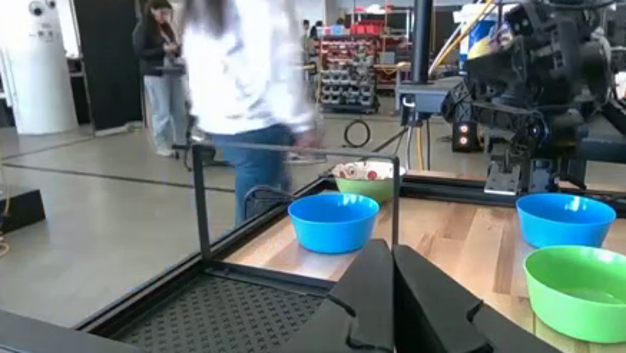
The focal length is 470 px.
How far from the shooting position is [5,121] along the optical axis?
4640mm

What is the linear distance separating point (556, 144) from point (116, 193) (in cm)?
307.2

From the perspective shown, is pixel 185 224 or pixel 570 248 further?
pixel 185 224

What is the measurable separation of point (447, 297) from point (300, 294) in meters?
0.450

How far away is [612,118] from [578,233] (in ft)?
1.703

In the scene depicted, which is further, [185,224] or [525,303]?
[185,224]

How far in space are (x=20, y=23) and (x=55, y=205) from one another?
7.006 feet

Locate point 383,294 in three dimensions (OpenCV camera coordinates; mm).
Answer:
(12, 20, 76)

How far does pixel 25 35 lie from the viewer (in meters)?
4.296

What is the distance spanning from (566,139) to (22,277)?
2.408 metres

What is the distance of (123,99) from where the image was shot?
15.000 ft

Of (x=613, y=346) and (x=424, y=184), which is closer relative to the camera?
(x=613, y=346)

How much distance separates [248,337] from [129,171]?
135.15 inches

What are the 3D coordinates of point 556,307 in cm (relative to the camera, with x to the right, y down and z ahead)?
(21.8, 11.8, 39.5)

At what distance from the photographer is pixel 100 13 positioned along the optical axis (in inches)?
171.61

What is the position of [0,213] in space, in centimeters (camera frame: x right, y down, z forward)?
(-181.5, 21.5, 285.5)

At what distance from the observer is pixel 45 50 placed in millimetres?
4425

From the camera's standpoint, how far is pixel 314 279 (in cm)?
53.2

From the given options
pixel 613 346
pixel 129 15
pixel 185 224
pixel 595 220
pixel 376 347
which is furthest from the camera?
pixel 129 15

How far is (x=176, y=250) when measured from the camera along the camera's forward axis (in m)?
2.354

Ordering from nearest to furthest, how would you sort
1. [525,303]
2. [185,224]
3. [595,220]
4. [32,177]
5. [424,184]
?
1. [525,303]
2. [595,220]
3. [424,184]
4. [185,224]
5. [32,177]

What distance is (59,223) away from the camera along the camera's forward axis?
9.223 ft

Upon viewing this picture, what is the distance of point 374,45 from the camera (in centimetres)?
440.1
